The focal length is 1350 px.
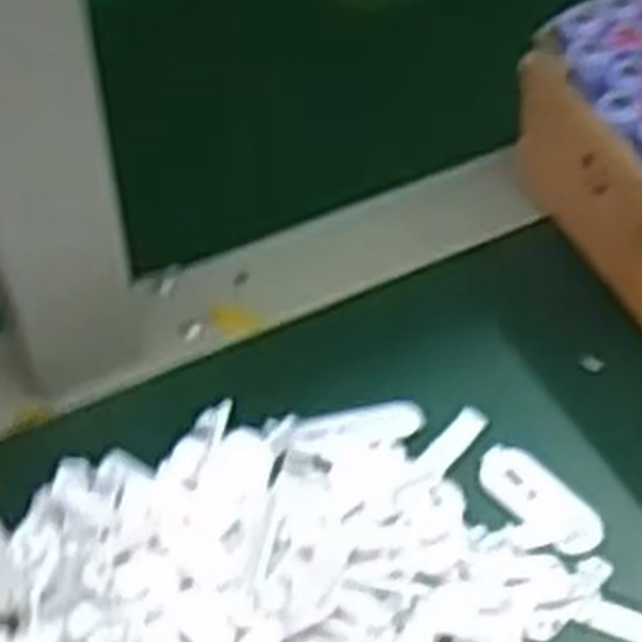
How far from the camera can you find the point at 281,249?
54.1 cm

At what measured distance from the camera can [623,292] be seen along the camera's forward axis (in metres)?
0.51

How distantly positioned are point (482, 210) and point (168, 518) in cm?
19.9

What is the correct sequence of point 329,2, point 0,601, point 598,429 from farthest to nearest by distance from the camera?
point 329,2, point 598,429, point 0,601

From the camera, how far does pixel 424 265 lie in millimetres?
541

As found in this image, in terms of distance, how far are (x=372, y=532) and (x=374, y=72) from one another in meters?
0.53

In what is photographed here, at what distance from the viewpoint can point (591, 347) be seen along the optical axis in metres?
0.51

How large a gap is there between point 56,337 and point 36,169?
6.5 centimetres

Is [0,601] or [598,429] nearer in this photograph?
[0,601]

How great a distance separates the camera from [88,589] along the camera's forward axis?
1.330 ft

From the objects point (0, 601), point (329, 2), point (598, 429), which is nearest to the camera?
point (0, 601)

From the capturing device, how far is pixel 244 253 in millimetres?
541

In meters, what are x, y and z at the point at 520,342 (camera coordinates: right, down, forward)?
(0.077, 0.008, 0.517)

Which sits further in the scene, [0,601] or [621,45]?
[621,45]

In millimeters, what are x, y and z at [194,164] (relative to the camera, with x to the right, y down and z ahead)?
(-71, -88, 777)

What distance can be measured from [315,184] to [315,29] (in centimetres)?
9.5

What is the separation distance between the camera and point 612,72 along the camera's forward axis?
504 mm

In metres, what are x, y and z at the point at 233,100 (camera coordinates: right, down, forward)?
(-0.049, -0.126, 0.788)

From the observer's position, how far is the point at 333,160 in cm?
86.4

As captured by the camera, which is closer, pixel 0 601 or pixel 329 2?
pixel 0 601

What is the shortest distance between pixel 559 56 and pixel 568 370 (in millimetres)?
118

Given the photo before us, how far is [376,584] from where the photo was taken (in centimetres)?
41.4

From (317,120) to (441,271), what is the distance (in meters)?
0.33
